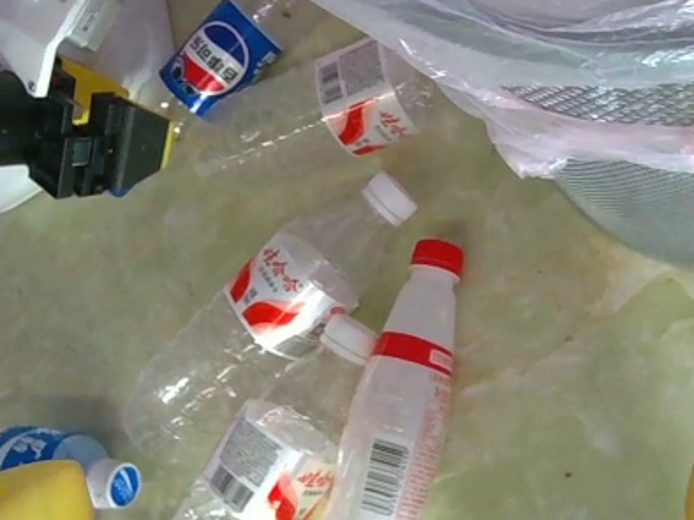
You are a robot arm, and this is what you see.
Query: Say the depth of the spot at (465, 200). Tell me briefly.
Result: Approximately 427 millimeters.
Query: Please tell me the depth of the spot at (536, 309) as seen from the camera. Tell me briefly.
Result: Approximately 391 millimeters.
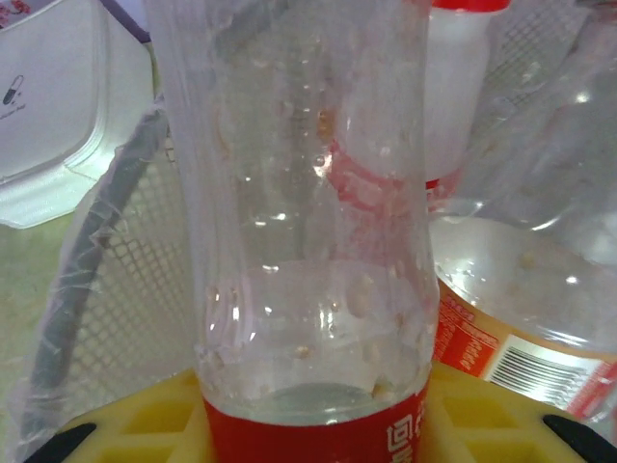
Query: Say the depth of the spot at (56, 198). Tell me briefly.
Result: Approximately 438 millimeters.
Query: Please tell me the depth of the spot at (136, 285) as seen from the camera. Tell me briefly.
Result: Approximately 113 millimeters.
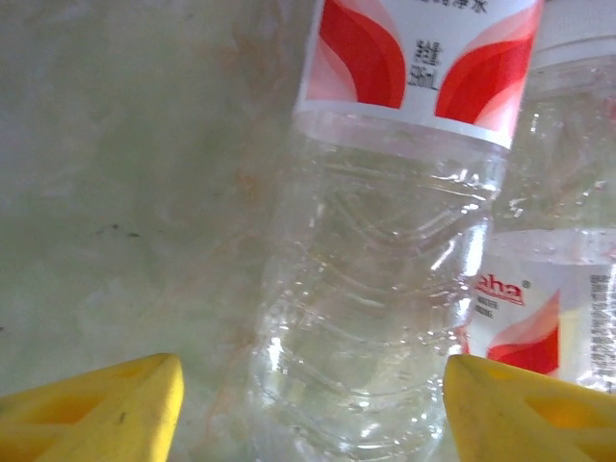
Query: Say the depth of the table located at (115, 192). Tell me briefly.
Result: Approximately 147 millimeters.
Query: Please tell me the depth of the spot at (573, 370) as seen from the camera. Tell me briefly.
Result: Approximately 99 millimeters.
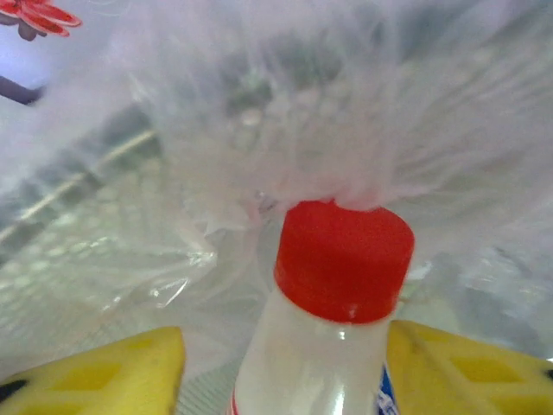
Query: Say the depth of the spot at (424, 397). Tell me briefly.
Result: Approximately 70 millimeters.
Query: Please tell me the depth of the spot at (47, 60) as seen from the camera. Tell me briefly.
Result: Approximately 409 millimeters.
